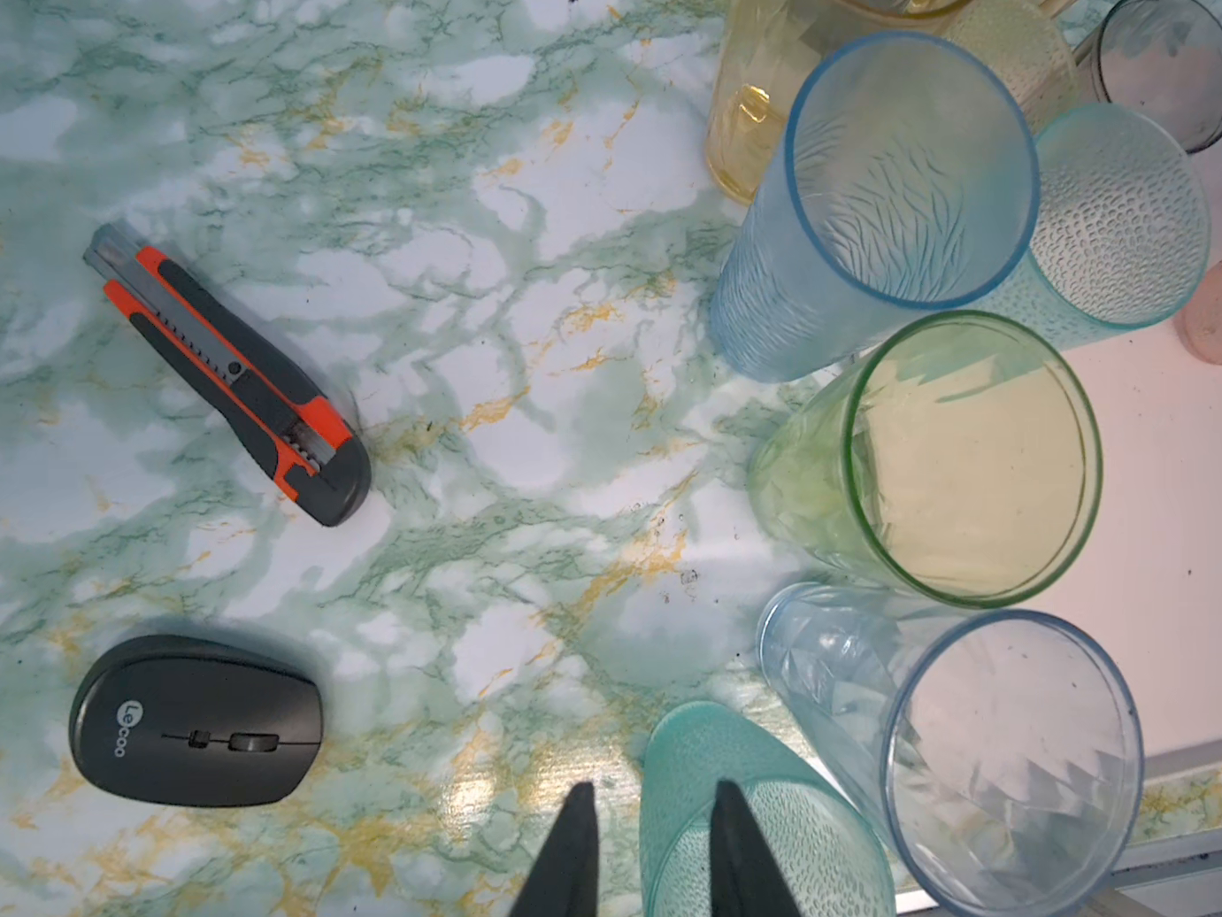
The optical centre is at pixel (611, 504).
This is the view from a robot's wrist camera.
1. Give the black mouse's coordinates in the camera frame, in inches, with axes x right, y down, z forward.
(-7.4, 3.7, 9.6)
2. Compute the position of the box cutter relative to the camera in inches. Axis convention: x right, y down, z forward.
(-6.5, -0.9, 10.4)
